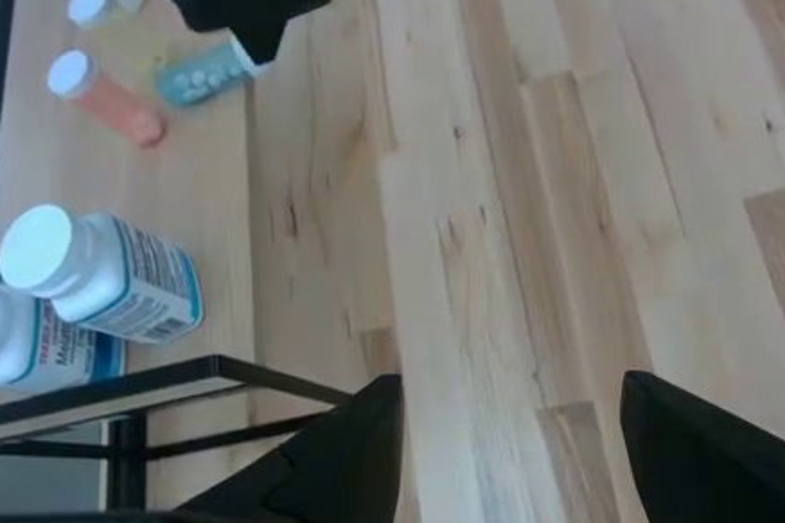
What 3D move in camera directions (left/right, up/down, forward/back) takes the small bottle at (x=79, y=83) to the position of the white bottle at (x=115, y=277)? Answer: right 48mm, down 106mm and back 47mm
From this view, does the white bottle at (x=115, y=277) appear wider than 100mm? Answer: no
